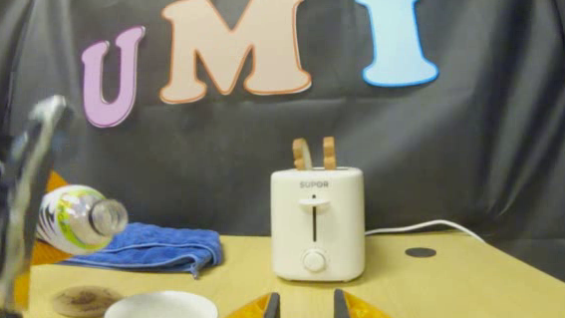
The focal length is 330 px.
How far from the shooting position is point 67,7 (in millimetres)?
942

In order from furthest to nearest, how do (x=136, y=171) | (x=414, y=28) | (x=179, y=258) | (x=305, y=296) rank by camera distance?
(x=136, y=171) > (x=414, y=28) > (x=179, y=258) > (x=305, y=296)

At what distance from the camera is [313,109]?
74.4 cm

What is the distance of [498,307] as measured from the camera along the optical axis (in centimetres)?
27.0

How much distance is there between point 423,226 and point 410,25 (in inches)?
21.84

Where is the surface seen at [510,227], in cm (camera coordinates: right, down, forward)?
(52.5, 18.0, 58.2)

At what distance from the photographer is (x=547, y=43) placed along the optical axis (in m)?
0.523

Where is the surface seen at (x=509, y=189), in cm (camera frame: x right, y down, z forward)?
(50.6, 7.6, 57.6)

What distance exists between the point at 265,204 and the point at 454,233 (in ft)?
1.537

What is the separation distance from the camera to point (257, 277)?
0.467m

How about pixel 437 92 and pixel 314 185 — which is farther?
pixel 437 92

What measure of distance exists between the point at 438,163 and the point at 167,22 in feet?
2.807

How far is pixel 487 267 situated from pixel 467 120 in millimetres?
377

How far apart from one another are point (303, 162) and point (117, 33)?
829mm

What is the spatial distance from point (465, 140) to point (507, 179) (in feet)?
0.470

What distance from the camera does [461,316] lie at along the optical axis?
0.893 ft

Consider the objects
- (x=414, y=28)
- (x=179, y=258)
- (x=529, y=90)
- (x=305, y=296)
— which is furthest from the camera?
(x=414, y=28)

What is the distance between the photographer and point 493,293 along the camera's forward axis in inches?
12.19

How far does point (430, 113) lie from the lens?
0.650 metres

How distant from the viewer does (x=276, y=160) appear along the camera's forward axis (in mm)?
771

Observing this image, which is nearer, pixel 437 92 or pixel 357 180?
pixel 357 180

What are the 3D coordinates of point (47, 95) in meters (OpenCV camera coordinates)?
(-0.871, -0.269, 0.916)
